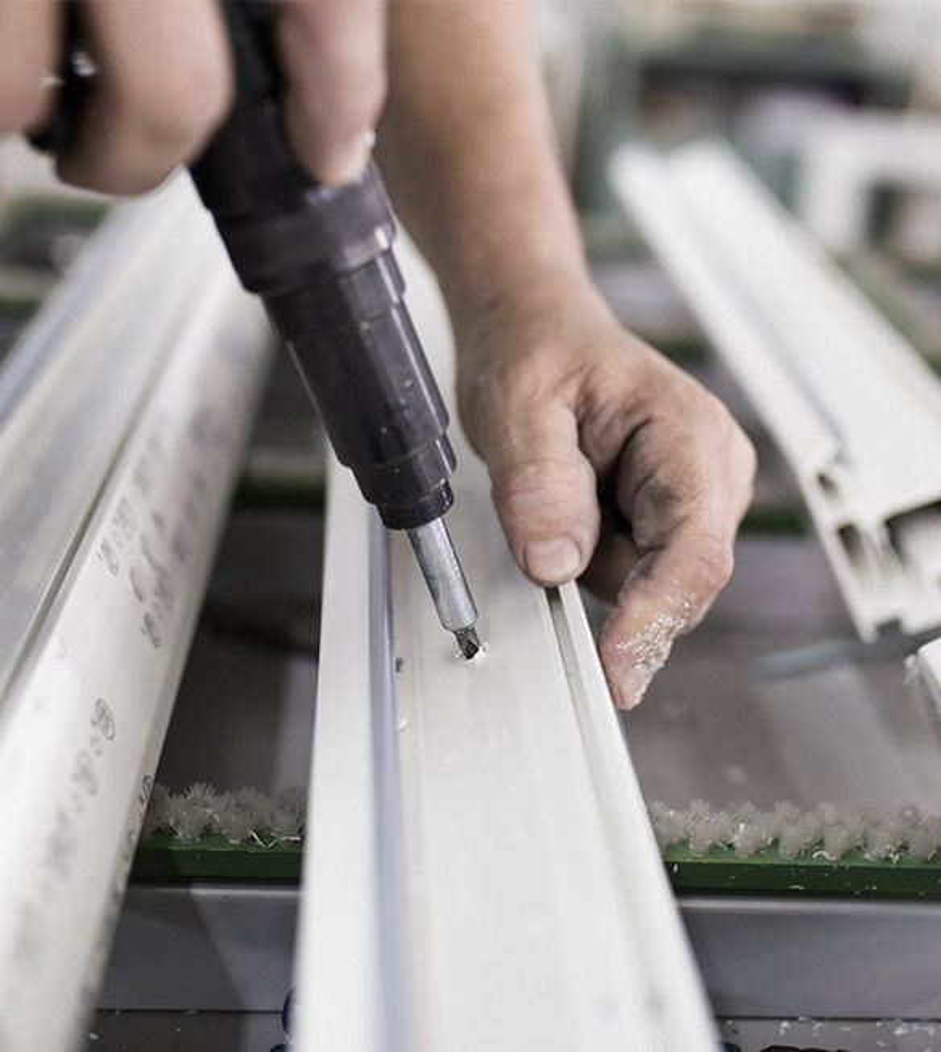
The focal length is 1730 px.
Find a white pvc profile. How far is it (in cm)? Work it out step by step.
Pixel: (477, 811)
Endpoints: (406, 263), (529, 1043)
Size in pixels = √((529 − 406)² + (1043 − 263)²) = 790 px
True size ≈ 19.6 cm
Depth = focal length × true size / size in pixels = 1730 × 19.6 / 790 = 42.9 cm
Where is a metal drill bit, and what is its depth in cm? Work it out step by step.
Pixel: (447, 583)
Endpoints: (426, 524), (472, 656)
Size in pixels = √((472 − 426)² + (656 − 524)²) = 140 px
True size ≈ 3.9 cm
Depth = focal length × true size / size in pixels = 1730 × 3.9 / 140 = 48.2 cm
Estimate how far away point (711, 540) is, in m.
0.537
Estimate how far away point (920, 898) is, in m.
0.498
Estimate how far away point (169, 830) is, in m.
0.489
